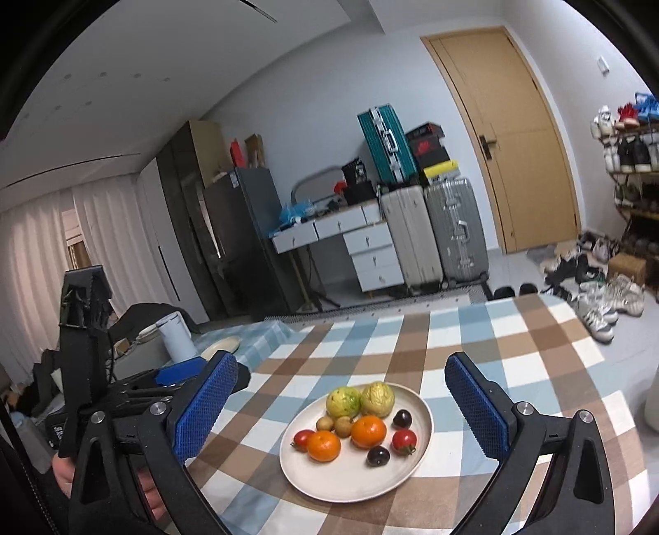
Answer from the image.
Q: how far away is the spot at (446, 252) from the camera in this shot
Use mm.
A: That's 1660 mm.
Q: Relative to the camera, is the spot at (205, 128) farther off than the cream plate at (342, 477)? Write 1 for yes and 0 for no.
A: 1
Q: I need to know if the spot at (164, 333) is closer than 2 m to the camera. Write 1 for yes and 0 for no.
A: 1
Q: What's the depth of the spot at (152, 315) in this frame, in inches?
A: I'd estimate 61.2 in.
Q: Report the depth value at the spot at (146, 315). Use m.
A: Maybe 1.515 m.
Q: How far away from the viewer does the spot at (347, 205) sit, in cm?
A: Maybe 192.9 cm.
